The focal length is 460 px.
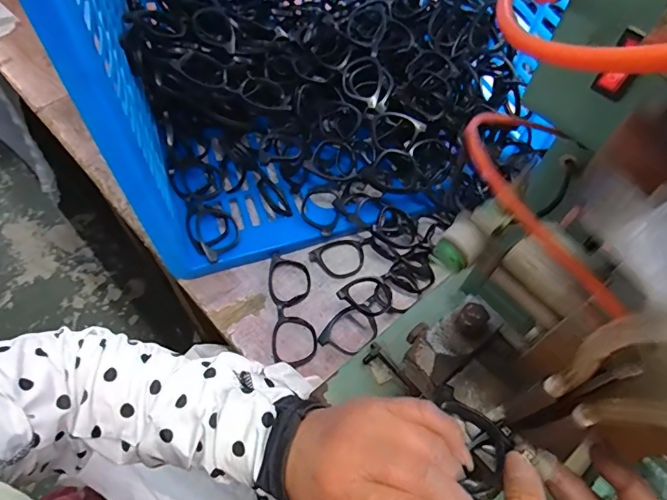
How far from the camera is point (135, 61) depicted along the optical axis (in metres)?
0.51

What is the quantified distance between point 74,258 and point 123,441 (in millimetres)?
1229

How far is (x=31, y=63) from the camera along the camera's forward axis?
0.71 meters

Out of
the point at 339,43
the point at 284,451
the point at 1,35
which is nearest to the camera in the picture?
the point at 284,451

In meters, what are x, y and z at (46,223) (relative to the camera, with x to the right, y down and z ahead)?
(-0.901, -0.082, 1.441)

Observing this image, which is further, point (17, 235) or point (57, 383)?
point (17, 235)

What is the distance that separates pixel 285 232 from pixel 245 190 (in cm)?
8.3

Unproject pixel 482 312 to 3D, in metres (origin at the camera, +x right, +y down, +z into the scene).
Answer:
(0.097, 0.041, 0.298)

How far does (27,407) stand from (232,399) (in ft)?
0.39

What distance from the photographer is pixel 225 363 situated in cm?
32.4

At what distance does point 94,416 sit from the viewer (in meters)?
0.30

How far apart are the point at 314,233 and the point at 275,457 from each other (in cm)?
30.8

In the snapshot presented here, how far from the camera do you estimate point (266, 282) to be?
0.53 metres

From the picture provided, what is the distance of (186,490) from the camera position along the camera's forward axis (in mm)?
478

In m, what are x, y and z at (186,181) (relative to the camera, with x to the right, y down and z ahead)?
(-0.180, -0.084, 0.561)

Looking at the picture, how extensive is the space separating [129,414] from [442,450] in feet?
0.67

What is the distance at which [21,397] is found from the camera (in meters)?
0.27

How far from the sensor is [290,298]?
0.52 metres

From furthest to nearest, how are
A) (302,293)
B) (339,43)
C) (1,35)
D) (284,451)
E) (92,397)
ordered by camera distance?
1. (1,35)
2. (339,43)
3. (302,293)
4. (92,397)
5. (284,451)

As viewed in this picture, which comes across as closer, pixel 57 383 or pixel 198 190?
pixel 57 383

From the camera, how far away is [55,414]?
0.28 metres

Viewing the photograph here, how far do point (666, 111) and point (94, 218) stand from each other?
5.100 feet
